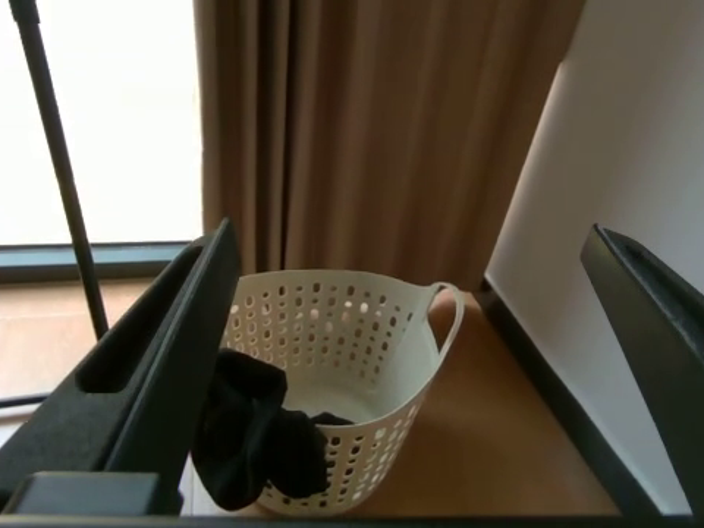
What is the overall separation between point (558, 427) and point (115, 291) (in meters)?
1.184

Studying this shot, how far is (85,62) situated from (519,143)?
1061mm

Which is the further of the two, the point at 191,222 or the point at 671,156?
the point at 191,222

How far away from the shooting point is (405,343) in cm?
95.0

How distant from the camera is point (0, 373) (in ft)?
3.520

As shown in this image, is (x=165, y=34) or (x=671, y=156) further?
(x=165, y=34)

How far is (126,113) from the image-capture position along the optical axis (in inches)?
48.17

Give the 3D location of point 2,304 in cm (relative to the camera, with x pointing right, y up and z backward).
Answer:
(-87.4, -10.1, -124.1)

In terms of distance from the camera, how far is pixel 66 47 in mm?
1118

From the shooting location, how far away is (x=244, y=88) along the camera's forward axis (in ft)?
3.091

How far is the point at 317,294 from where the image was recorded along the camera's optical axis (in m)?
0.982

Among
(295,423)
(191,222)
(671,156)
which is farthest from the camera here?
(191,222)

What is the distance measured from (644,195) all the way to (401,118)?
52.7 centimetres

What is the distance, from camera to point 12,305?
48.82 inches

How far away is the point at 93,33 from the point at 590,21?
1.114 metres

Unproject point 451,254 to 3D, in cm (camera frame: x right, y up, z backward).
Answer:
(29.2, 2.9, -137.7)

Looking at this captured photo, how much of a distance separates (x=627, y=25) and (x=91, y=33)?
1.158 m

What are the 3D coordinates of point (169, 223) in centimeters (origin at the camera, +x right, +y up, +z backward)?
(-52.3, 11.7, -141.1)

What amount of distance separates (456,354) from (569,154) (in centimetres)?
57.2

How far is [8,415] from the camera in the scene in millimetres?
986

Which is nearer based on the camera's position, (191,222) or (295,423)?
(295,423)

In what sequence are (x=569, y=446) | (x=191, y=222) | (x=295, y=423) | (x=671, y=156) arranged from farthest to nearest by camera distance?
(x=191, y=222), (x=569, y=446), (x=671, y=156), (x=295, y=423)

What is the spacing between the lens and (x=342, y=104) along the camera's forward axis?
0.995 m
